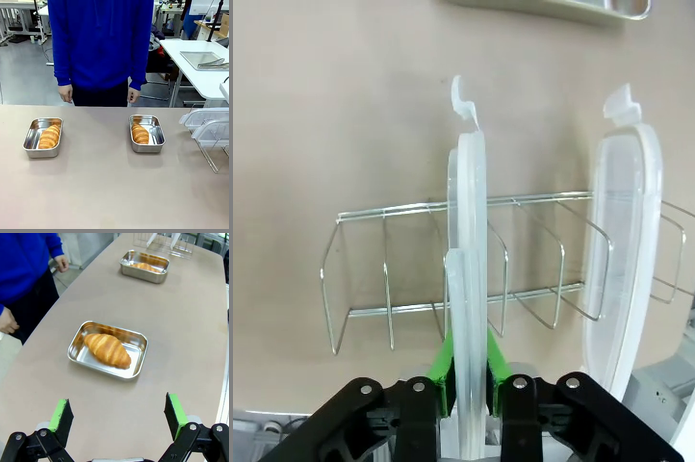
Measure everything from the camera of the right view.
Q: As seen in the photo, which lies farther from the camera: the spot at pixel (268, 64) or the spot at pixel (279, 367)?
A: the spot at pixel (279, 367)
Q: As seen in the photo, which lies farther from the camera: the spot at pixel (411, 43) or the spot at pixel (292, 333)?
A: the spot at pixel (292, 333)
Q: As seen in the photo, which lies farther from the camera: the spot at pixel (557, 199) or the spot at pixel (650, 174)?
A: the spot at pixel (557, 199)
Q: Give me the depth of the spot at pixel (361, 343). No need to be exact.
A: 12 inches
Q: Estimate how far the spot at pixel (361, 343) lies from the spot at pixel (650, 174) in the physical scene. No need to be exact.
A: 11 inches
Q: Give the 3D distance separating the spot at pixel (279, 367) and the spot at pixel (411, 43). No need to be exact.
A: 13 inches
